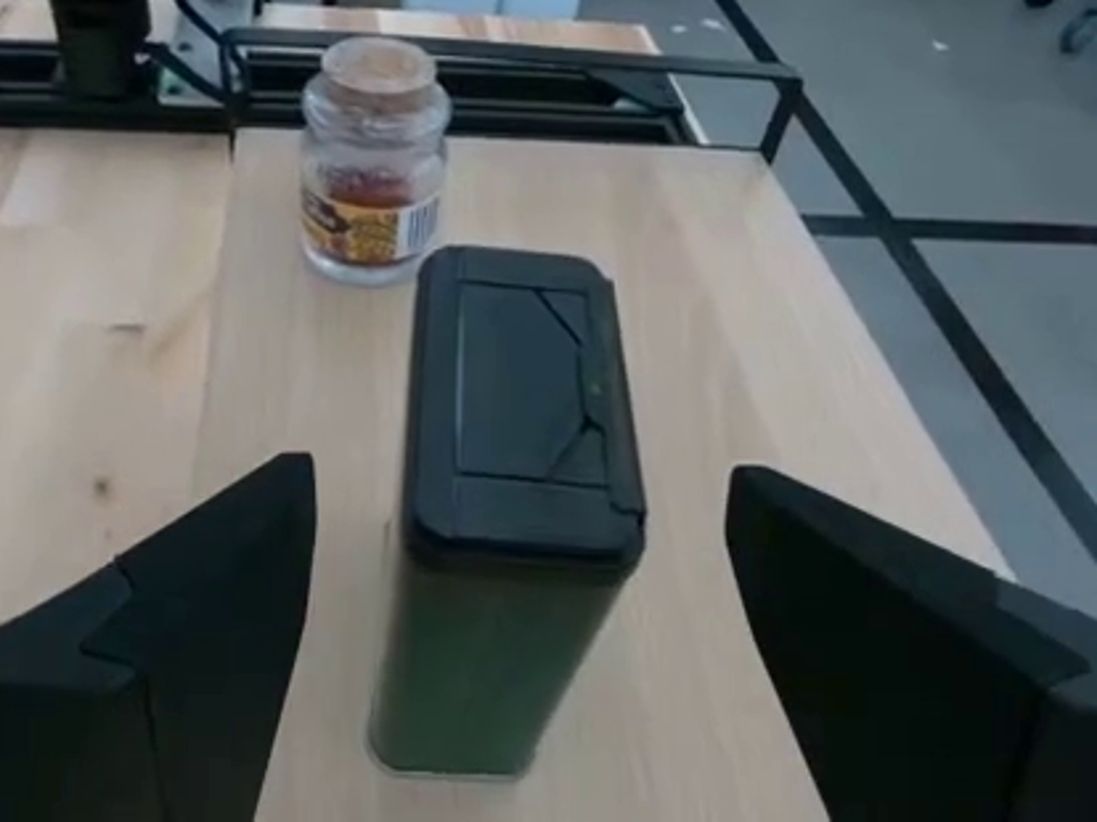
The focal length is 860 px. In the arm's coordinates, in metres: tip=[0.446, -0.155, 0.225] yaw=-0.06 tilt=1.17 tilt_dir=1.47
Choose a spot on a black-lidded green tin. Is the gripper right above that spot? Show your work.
Black-lidded green tin: at (523, 486)
Where the gripper would land: (530, 496)
Offset right in the image ≈ -0.001 m
Offset up in the image ≈ 0.002 m
Image right, in the arm's axes = (cos(yaw), sin(yaw)) = (cos(-0.06), sin(-0.06)) = (0.998, -0.060)
Image up, in the arm's axes = (-sin(yaw), cos(yaw)) = (0.060, 0.998)
Move = offset right * image right + offset up * image up = -0.001 * (0.998, -0.060) + 0.002 * (0.060, 0.998) = (-0.001, 0.002) m
New position = tip + move = (0.446, -0.155) + (-0.001, 0.002) = (0.445, -0.153) m
Length of the move = sqrt((-0.001)^2 + 0.002^2) = 0.002 m
Lined up (within 0.02 m)? 0.002 < 0.02, so yes
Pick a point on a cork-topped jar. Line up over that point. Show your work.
Cork-topped jar: at (374, 102)
Where the gripper would land: (530, 496)
Offset right in the image ≈ -0.028 m
Offset up in the image ≈ 0.136 m
Image right, in the arm's axes = (cos(yaw), sin(yaw)) = (cos(-0.06), sin(-0.06)) = (0.998, -0.060)
Image up, in the arm's axes = (-sin(yaw), cos(yaw)) = (0.060, 0.998)
Move = offset right * image right + offset up * image up = -0.028 * (0.998, -0.060) + 0.136 * (0.060, 0.998) = (-0.020, 0.137) m
New position = tip + move = (0.446, -0.155) + (-0.020, 0.137) = (0.426, -0.018) m
Length of the move = sqrt((-0.020)^2 + 0.137^2) = 0.138 m
Lined up to begin with (within 0.02 m)? 0.138 >= 0.02, so no
